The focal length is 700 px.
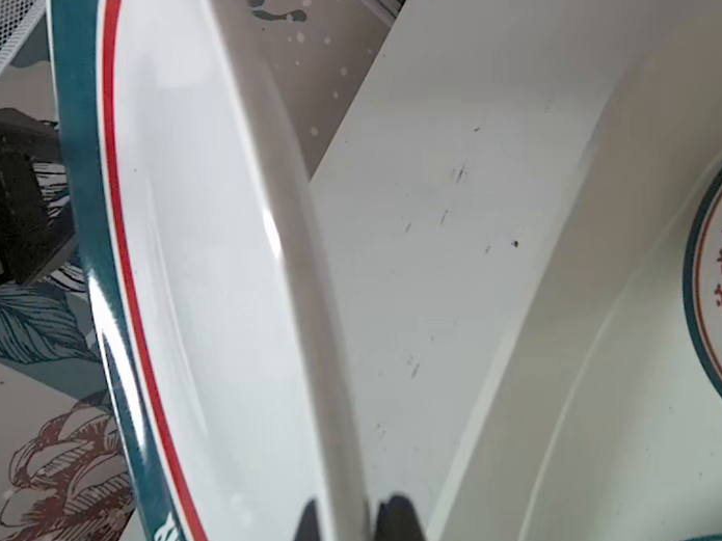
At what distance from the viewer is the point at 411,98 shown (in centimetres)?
67.6

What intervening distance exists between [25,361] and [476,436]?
549 millimetres

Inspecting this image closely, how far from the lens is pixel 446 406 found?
477mm

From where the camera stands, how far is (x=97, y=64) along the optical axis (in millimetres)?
176

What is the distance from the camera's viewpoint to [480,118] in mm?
577

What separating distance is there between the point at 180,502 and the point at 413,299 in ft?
1.19

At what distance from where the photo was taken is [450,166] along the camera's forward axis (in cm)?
58.0

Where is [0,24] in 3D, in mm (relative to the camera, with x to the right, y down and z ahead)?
(-325, -209, 602)

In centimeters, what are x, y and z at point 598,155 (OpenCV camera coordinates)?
(11.7, -5.5, 34.2)

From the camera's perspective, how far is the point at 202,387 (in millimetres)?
174

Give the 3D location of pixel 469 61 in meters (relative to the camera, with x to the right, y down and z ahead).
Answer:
(0.099, -0.181, 0.624)

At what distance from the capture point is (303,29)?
2.600ft

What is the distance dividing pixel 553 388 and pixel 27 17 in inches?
21.06

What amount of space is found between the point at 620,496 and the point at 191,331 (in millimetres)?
256

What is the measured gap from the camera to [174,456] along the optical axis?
0.19 m

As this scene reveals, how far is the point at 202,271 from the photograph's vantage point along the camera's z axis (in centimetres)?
16.1
